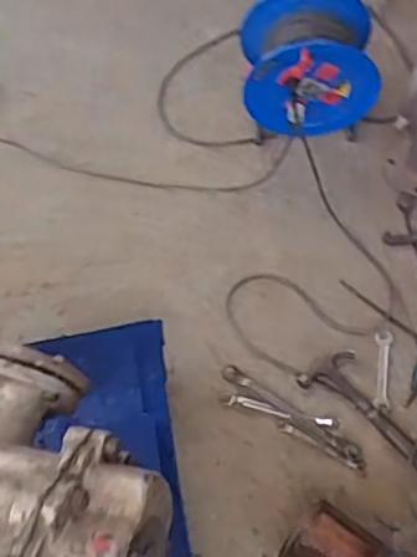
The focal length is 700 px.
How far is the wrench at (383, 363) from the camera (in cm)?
145.0
